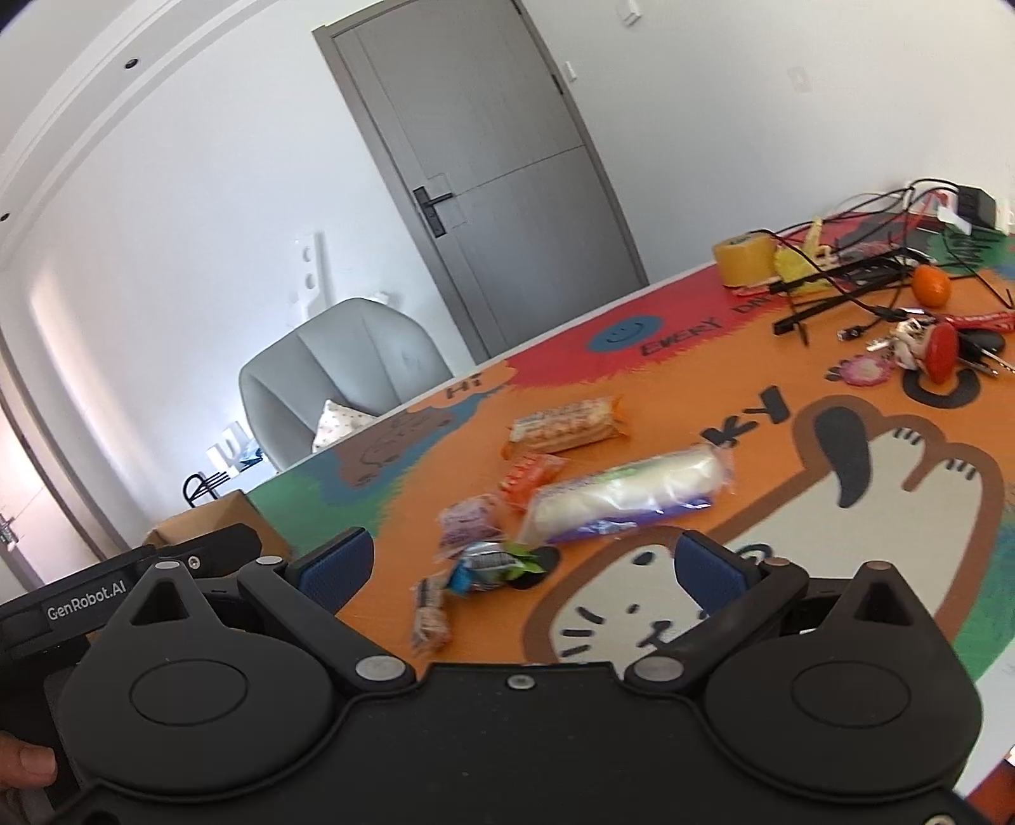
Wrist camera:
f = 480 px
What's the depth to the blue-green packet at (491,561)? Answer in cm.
27.0 cm
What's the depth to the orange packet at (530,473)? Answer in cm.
34.2 cm
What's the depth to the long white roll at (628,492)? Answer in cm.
26.6 cm
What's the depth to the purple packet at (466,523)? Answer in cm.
30.8 cm
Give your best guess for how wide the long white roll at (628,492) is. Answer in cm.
3.7 cm
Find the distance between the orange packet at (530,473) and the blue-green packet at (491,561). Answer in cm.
8.8 cm
